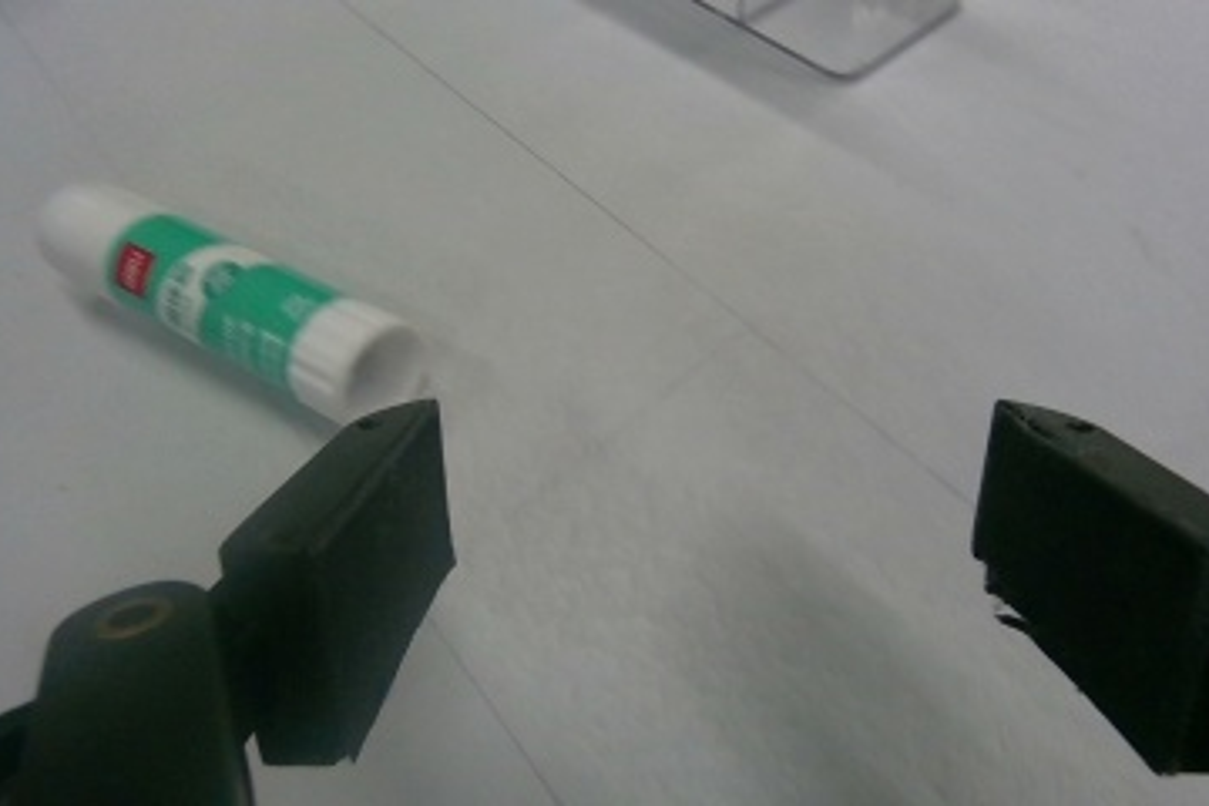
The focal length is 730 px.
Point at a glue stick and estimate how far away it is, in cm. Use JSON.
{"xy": [320, 344], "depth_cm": 14.4}
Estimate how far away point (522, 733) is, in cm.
13.1
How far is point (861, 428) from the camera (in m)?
0.158
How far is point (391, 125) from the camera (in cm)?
21.5
